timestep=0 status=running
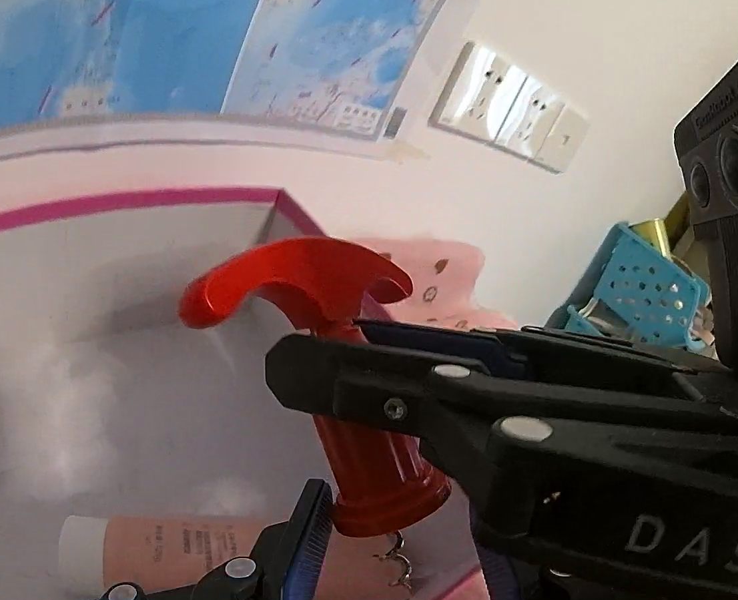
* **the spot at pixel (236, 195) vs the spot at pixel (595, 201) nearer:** the spot at pixel (236, 195)
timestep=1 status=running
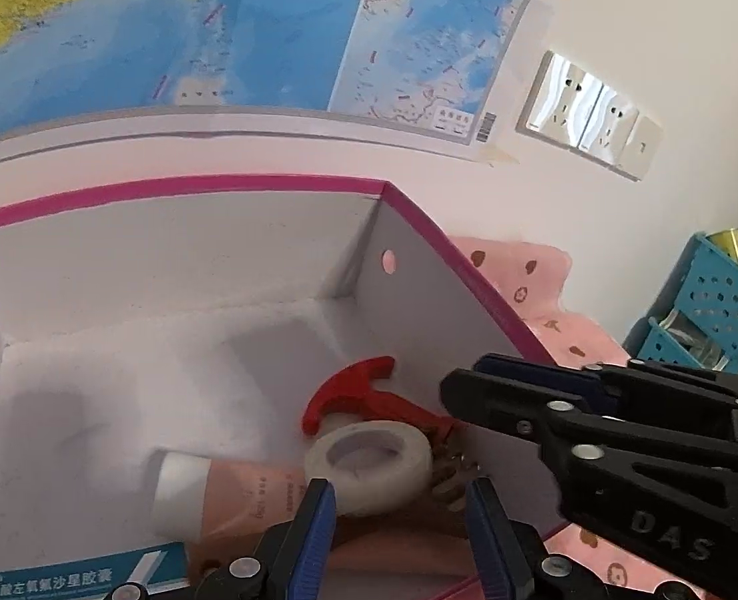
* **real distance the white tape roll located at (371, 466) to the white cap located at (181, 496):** 9 centimeters
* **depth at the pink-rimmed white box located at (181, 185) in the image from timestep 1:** 22 centimeters
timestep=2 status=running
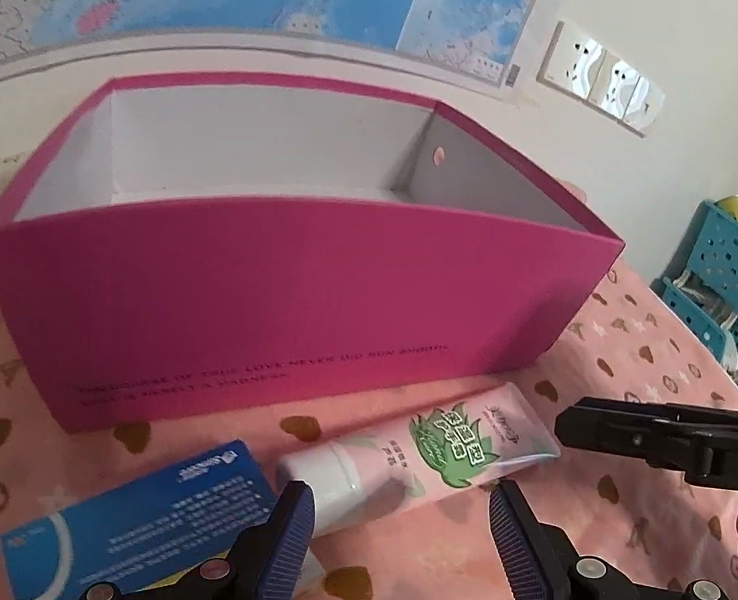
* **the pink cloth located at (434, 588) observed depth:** 13 centimeters
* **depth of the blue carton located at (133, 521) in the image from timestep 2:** 10 centimeters
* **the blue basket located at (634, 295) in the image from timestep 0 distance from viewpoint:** 70 centimeters
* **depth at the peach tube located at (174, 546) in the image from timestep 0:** 14 centimeters
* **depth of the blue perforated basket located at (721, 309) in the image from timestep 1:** 58 centimeters
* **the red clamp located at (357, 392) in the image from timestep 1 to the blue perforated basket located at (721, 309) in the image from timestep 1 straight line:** 77 centimeters
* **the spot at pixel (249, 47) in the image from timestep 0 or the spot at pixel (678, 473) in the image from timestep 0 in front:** the spot at pixel (678, 473) in the image from timestep 0
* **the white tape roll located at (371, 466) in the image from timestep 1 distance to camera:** 18 centimeters
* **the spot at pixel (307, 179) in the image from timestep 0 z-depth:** 31 centimeters
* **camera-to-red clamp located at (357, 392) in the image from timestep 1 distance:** 24 centimeters
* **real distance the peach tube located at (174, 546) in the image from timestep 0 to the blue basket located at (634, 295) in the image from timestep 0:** 84 centimeters
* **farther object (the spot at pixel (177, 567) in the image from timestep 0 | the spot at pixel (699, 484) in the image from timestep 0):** the spot at pixel (177, 567) in the image from timestep 0
